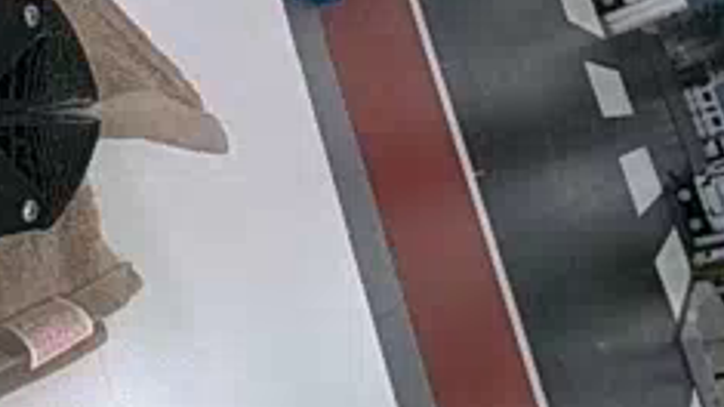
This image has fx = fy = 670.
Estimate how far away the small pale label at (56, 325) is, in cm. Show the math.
True span: about 2.9 cm
Opposite edges: (25, 345), (82, 309)
Apparent span = sqrt((82 - 25)^2 + (345 - 309)^2) = 67 px
Distance = focal length * true span / apparent span = 670 * 2.9 / 67 = 29.0 cm
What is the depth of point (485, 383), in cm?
249.2
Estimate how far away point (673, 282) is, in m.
6.018
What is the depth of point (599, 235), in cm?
452.7
